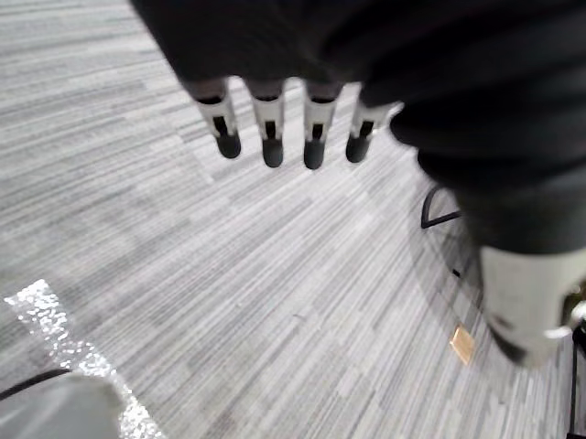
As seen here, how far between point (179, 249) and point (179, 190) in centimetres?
13.8

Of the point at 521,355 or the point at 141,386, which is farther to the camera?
the point at 141,386

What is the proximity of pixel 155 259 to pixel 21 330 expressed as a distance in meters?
0.22

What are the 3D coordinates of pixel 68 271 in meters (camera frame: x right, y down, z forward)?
(-0.411, 0.078, 0.484)

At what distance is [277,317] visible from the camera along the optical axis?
0.67 meters

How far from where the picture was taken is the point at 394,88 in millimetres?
60

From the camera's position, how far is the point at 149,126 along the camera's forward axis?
2.121ft

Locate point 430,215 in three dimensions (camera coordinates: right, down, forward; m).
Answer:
(0.545, -0.048, 1.173)

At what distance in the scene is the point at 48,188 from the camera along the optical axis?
0.51 meters

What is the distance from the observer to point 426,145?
0.06m

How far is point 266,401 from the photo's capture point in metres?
0.59

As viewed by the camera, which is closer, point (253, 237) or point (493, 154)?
point (493, 154)

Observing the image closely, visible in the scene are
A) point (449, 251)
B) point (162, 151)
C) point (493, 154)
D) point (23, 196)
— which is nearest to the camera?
point (493, 154)

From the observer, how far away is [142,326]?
1.698 ft

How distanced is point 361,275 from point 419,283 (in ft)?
0.92

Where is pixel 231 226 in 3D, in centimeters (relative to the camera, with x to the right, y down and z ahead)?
(-17.4, -0.1, 67.7)

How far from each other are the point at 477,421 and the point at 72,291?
1213 mm

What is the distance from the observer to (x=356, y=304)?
2.651ft

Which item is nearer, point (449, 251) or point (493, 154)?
point (493, 154)

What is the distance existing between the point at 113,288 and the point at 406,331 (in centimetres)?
80.7

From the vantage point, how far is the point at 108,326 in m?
0.49

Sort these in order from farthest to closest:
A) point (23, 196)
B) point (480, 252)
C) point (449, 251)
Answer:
point (449, 251) > point (23, 196) > point (480, 252)

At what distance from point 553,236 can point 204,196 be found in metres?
0.66
